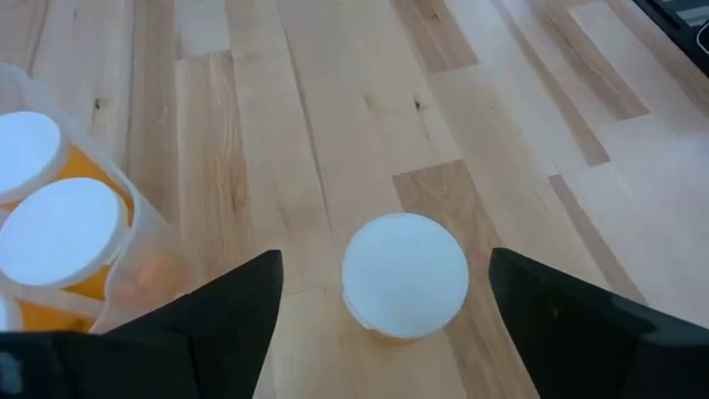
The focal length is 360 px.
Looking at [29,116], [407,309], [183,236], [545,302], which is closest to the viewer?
[545,302]

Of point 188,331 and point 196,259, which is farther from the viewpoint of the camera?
point 196,259

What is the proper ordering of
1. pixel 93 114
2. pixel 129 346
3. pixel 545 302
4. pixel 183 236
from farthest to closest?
pixel 93 114 → pixel 183 236 → pixel 545 302 → pixel 129 346

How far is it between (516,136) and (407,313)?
161mm

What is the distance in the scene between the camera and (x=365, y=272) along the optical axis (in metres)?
0.129

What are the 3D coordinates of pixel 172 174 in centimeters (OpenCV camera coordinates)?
(-12.0, -1.8, 23.1)

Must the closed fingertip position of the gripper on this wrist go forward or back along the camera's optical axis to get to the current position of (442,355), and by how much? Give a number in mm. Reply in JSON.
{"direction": "forward", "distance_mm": 66}

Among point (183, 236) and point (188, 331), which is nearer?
point (188, 331)

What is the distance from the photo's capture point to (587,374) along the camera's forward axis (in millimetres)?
67

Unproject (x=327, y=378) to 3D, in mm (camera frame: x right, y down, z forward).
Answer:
(-14, 85, 173)

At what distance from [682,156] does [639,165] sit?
0.028 m

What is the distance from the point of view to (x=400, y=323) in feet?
0.395

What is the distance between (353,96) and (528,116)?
4.68 inches

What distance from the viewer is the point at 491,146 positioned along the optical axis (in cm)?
22.9

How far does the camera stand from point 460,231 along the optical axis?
0.669 ft

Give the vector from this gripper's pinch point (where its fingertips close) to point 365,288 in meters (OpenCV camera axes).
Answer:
(-0.007, 0.011, 0.017)

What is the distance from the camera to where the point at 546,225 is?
203mm

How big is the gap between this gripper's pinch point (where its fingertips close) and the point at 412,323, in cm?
2.5

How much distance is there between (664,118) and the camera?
0.232m

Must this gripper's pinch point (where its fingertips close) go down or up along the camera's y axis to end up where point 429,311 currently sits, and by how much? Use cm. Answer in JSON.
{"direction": "down", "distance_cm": 1.8}

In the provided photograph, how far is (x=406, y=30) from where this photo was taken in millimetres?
282

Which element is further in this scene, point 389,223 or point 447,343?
point 447,343

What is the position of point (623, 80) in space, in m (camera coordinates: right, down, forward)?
(0.186, -0.086, 0.248)

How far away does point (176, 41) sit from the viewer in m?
0.290

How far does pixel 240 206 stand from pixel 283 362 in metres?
0.093

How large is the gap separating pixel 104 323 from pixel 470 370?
15.8 cm

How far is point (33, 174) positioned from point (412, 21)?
0.862 feet
